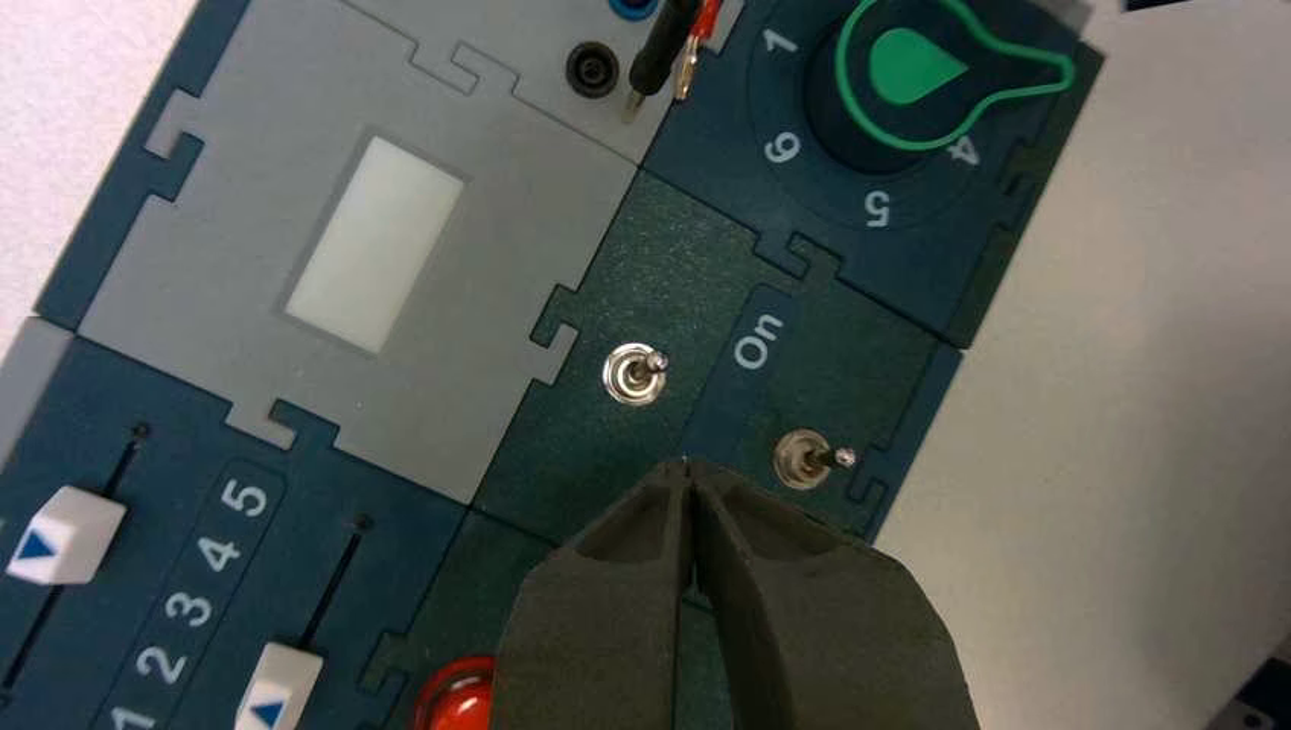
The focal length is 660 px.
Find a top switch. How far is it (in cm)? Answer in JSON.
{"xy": [634, 374], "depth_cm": 17.6}
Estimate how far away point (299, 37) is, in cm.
15.8
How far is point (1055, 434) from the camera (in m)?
0.20
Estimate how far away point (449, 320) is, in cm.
16.7
